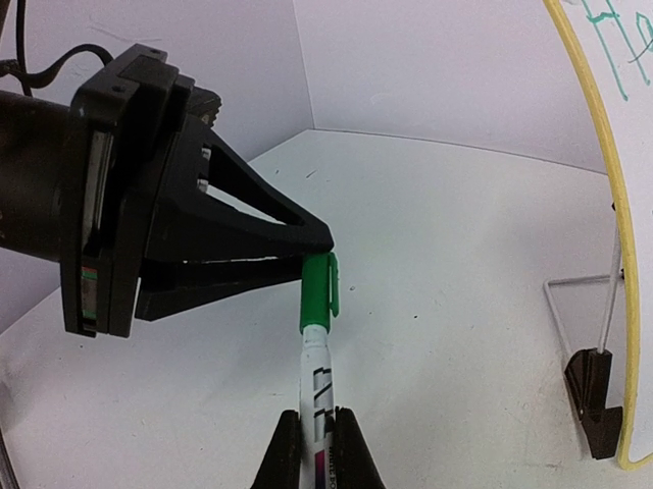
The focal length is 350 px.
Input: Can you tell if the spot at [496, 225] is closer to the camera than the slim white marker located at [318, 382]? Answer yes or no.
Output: No.
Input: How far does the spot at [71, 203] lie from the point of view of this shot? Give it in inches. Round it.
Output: About 3 in.
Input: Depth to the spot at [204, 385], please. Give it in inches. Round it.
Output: About 10 in.
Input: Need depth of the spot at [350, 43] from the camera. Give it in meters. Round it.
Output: About 0.60 m.
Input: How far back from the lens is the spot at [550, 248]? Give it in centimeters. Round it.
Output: About 31 cm.
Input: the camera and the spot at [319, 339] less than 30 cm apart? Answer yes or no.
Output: Yes.
